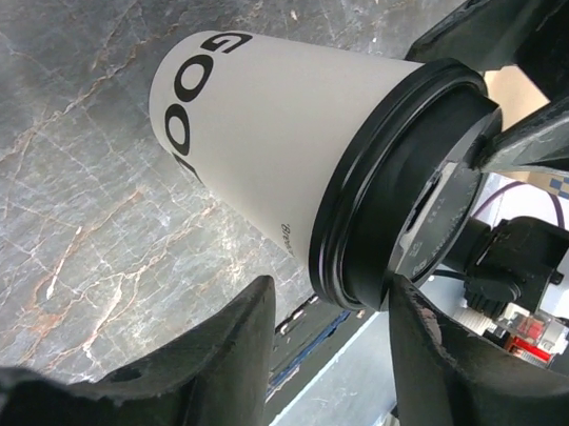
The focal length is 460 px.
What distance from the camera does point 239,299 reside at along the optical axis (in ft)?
0.385

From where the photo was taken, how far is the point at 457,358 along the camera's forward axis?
0.076 meters

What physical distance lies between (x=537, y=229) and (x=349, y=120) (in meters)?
0.387

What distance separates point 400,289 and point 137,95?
131 millimetres

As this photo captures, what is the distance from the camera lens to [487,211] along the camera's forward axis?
60.5cm

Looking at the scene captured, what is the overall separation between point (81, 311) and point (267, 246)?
0.392 feet

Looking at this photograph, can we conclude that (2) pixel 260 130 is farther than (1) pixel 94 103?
No

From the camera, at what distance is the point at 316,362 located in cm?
43.6

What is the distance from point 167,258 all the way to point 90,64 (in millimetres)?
103

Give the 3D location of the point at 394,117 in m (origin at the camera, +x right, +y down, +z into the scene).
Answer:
(0.030, -0.026, 0.121)

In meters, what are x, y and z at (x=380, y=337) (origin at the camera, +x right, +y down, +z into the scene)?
(0.123, 0.158, 0.565)

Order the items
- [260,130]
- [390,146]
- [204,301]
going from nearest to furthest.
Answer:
[390,146], [260,130], [204,301]

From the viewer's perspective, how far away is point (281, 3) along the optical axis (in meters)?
0.222

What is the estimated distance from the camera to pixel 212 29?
0.200 meters

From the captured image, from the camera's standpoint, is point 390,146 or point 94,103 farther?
point 94,103

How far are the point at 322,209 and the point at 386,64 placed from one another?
0.165ft

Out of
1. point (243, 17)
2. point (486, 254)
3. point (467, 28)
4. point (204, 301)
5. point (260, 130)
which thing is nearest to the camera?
point (260, 130)

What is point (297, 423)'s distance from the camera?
47.5 cm

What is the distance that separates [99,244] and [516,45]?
0.672 feet

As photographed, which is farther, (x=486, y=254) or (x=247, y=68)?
(x=486, y=254)

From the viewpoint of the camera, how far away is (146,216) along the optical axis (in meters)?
0.218

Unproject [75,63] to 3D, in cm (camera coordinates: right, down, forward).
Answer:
(-7.1, -5.2, 16.7)

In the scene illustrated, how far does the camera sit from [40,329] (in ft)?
0.665
